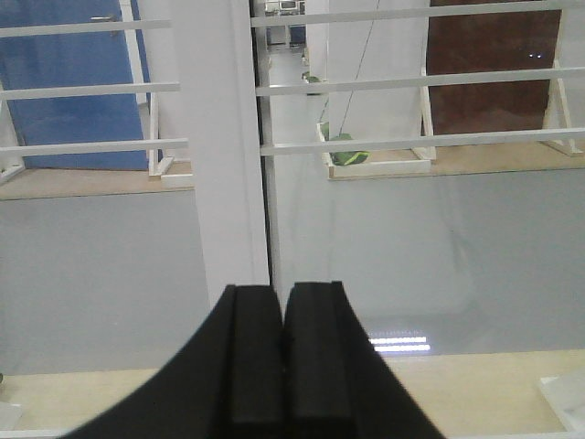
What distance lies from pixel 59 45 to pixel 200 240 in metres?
0.279

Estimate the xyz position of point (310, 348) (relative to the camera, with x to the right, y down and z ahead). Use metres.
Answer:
(0.006, 0.029, 0.087)

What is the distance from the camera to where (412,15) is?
458mm

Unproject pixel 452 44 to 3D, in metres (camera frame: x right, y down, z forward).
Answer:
(0.176, -0.158, 0.468)

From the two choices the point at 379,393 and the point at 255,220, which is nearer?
the point at 379,393

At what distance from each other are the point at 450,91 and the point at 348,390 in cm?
46.5

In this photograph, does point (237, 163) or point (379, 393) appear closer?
point (379, 393)

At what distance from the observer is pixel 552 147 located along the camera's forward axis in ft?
1.662

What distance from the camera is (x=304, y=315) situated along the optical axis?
0.317 feet

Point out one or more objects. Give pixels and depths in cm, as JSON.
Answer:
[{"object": "white stile", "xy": [224, 155], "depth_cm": 51.1}]

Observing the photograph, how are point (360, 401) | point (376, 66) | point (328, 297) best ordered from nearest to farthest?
1. point (360, 401)
2. point (328, 297)
3. point (376, 66)

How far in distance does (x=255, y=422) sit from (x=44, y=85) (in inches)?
22.15

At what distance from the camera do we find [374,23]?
0.459 m

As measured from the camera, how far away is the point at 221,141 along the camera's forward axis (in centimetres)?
50.5

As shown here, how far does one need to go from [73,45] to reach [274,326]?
0.536m

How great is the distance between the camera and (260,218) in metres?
0.536

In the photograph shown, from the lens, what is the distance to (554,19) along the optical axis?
460 millimetres

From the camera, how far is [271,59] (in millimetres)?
474
